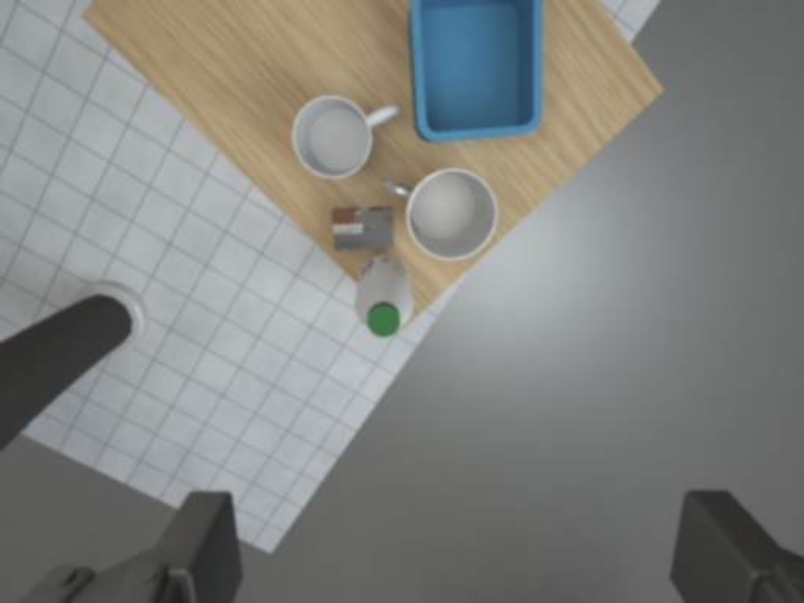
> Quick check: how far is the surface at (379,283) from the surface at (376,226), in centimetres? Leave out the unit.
11.0
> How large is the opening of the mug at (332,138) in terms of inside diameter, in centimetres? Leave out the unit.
7.3
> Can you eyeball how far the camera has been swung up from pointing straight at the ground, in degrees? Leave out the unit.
17
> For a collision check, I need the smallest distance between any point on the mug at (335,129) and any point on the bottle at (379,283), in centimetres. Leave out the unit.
9.8
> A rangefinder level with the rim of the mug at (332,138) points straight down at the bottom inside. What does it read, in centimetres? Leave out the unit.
8.0
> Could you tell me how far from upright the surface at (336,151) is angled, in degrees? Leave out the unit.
90
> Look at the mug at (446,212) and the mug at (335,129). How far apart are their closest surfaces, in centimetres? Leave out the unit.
2.6
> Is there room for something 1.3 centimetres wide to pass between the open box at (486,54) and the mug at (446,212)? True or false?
true
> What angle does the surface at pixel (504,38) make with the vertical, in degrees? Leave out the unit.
90
